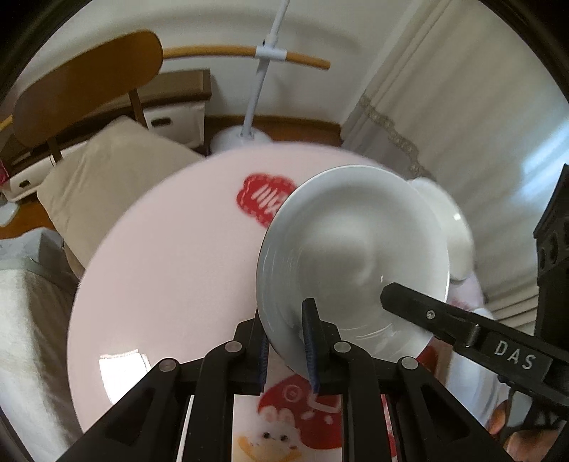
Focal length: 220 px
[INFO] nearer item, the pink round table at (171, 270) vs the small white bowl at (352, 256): the small white bowl
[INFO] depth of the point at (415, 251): 143mm
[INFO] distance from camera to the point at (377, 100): 1041mm
